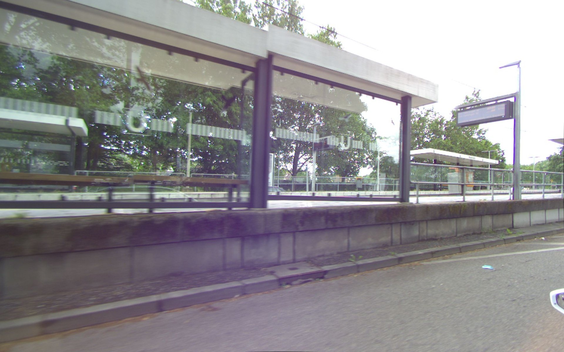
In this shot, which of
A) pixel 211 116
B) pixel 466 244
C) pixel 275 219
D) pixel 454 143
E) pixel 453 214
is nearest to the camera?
pixel 275 219

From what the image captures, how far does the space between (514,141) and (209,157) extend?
925 inches

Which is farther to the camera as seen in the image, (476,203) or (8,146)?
(476,203)

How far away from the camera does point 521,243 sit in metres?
7.16

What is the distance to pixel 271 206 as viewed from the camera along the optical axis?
5.17m

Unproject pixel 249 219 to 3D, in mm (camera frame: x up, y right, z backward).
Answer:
(-593, -516, -4297)

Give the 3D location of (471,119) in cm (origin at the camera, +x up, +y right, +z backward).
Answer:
(199, 660, -1020)

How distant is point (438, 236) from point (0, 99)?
8029mm

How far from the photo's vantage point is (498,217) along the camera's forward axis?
8.38 m

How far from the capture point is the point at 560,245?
6.91 m

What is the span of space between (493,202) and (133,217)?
8.86 meters

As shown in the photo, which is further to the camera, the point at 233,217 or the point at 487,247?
the point at 487,247

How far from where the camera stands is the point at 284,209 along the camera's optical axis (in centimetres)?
461

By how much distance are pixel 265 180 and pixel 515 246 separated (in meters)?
6.20

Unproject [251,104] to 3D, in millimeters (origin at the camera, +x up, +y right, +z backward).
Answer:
(1103, -504, -4529)

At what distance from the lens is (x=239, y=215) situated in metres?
4.18

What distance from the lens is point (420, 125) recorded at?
1901 inches

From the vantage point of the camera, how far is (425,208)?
6410mm

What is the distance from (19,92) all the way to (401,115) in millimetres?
20448

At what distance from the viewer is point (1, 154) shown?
10.1ft

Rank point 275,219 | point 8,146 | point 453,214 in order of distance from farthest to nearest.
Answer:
point 453,214, point 275,219, point 8,146

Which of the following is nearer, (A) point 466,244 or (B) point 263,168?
(B) point 263,168

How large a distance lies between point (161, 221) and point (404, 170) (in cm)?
503
